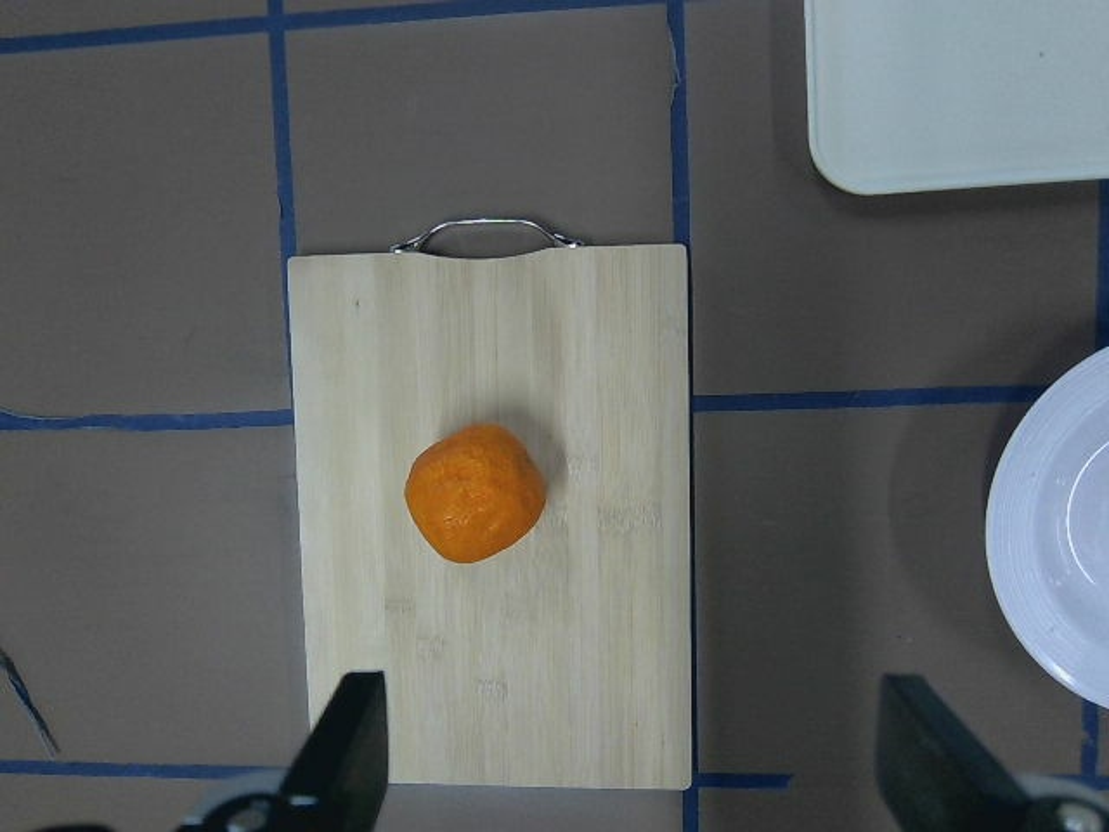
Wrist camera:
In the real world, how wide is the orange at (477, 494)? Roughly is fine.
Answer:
To grasp the orange at (477, 494), the gripper must open about 3 inches.
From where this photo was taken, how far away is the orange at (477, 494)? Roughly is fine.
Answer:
The distance between the lens and the orange at (477, 494) is 17 inches.
